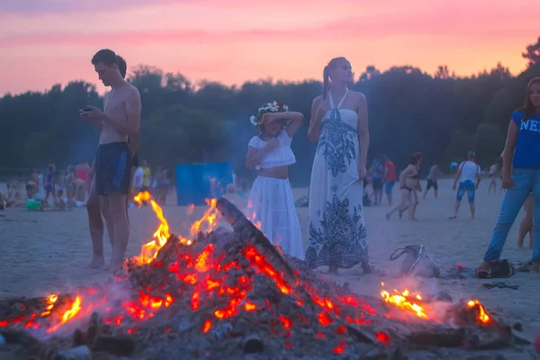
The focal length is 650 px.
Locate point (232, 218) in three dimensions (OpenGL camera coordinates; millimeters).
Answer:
(-288, -295, -5012)

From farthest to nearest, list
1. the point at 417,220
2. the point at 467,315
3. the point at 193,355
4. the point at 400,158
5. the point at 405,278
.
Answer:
the point at 400,158, the point at 417,220, the point at 405,278, the point at 467,315, the point at 193,355

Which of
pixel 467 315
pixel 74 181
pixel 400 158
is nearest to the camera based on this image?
pixel 467 315

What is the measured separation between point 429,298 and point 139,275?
2289mm

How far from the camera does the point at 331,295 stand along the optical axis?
480 cm

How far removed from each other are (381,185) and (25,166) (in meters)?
52.1

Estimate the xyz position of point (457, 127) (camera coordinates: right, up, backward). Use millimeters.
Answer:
(19599, 5499, -67812)

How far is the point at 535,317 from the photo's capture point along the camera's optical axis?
5.18 meters

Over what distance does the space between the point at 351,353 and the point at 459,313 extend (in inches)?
45.9

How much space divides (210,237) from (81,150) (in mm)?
66780

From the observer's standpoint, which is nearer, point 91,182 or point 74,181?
point 91,182

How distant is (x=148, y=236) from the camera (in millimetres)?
13141

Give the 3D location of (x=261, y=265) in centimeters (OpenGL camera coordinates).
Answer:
(-6, -62, -465)

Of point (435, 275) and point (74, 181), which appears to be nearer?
point (435, 275)

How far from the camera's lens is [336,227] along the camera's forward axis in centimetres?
755

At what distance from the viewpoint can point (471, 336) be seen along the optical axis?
427 centimetres

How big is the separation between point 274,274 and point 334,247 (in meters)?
3.01

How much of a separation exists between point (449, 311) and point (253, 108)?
70.0 meters

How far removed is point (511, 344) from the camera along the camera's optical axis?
14.0 feet

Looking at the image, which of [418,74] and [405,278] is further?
[418,74]

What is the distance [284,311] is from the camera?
423 centimetres

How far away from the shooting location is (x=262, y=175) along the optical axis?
280 inches

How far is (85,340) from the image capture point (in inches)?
162
